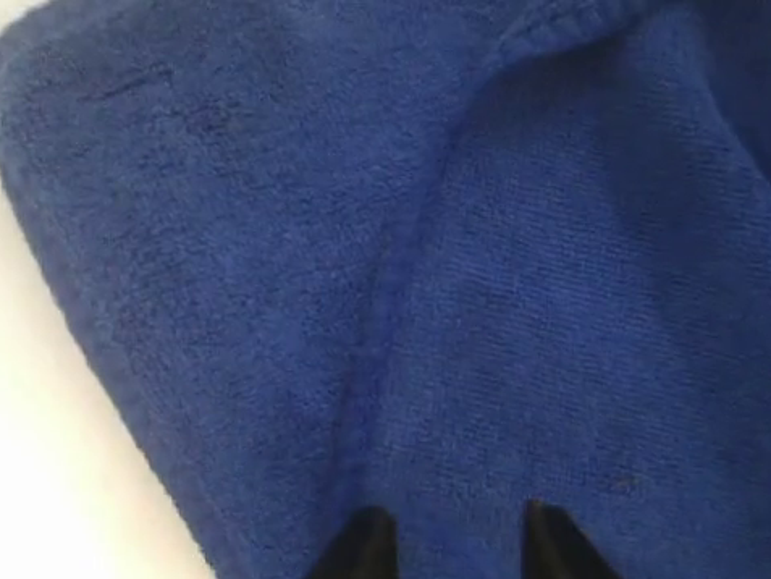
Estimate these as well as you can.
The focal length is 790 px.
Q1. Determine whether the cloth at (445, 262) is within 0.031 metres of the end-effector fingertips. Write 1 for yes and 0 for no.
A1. 0

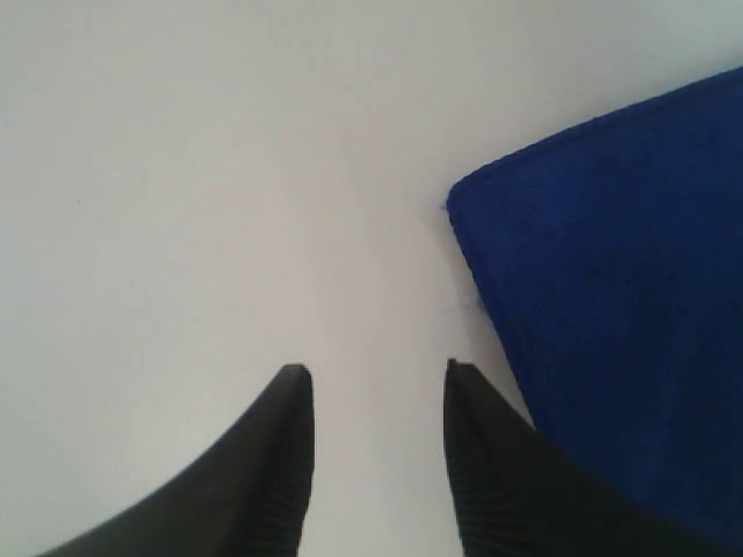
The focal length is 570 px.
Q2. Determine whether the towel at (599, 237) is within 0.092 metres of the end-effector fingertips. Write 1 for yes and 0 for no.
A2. 0

